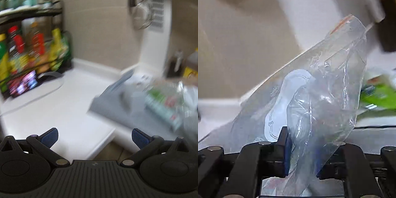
<question>How far is the spot at pixel [245, 179] from me, looking through this camera (m)? Roughly is fine.</question>
<answer>approx. 0.07 m</answer>
<question>Does the camera see the spot at pixel [342, 5] from a shorter distance than the green wrapper seen at [383, 97]?</question>
<answer>no</answer>
<question>What is the depth value of the dark bottle seen at [386, 26] (m)? Roughly is fine.</question>
<answer>approx. 0.47 m</answer>
<question>From where this photo was taken, how far away is the spot at pixel [212, 175] (m)? Roughly is fine.</question>
<answer>approx. 0.08 m</answer>
<question>i need the depth for the spot at pixel [205, 0]
I need it in m. Roughly is fine.</question>
<answer>approx. 0.42 m</answer>
<question>Determine the distance from the spot at pixel [356, 138] to the dark bottle seen at [386, 26]. I need it in m. Roughly is fine.</question>
<answer>approx. 0.30 m</answer>
<question>How far would I have to move to get from the green wrapper seen at [383, 97] to the spot at pixel [342, 5] in a straight line (m)? Roughly is fine.</question>
<answer>approx. 0.30 m</answer>
